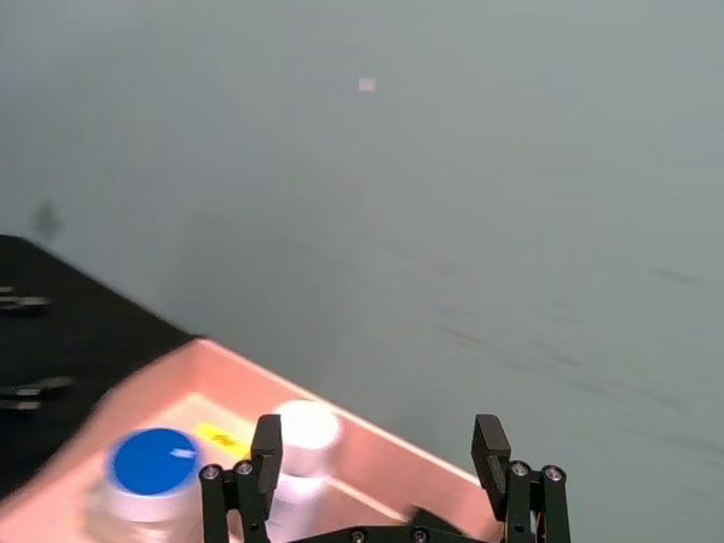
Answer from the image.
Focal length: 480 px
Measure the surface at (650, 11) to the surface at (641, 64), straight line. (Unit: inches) 1.4
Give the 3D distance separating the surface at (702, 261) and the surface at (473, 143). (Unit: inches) 8.1
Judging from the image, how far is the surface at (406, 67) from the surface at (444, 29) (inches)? 1.7
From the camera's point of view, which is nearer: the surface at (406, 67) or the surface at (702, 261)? surface at (702, 261)
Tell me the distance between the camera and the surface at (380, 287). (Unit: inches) 19.7
